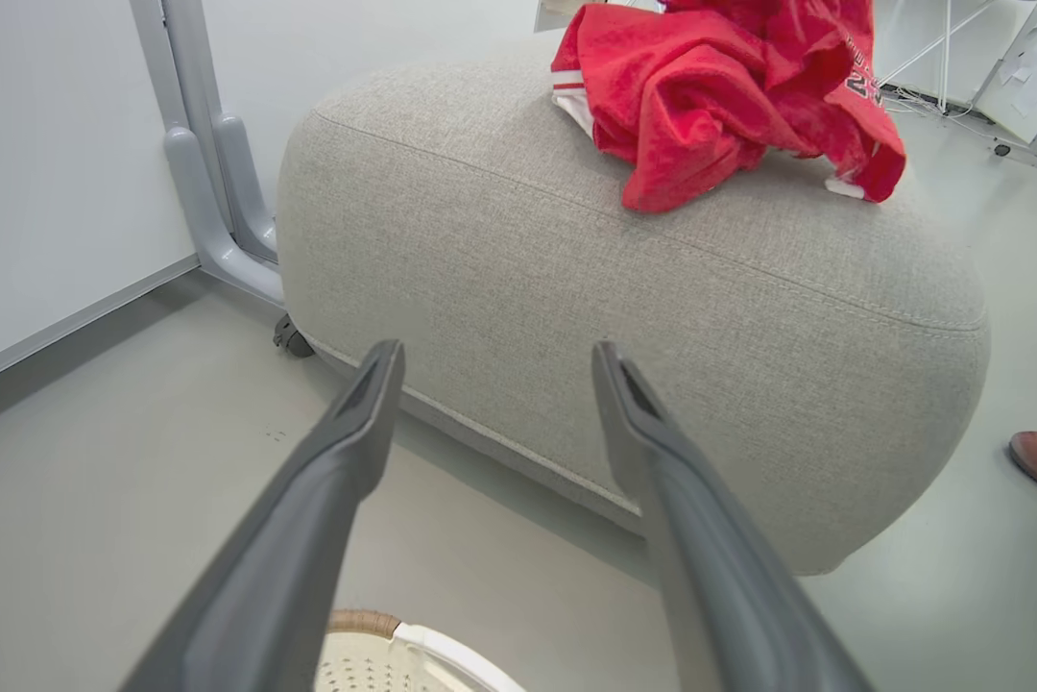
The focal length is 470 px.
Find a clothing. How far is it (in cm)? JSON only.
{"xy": [696, 85], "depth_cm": 25.0}
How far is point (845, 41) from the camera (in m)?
0.26
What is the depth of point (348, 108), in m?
0.37
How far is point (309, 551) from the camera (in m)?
0.06
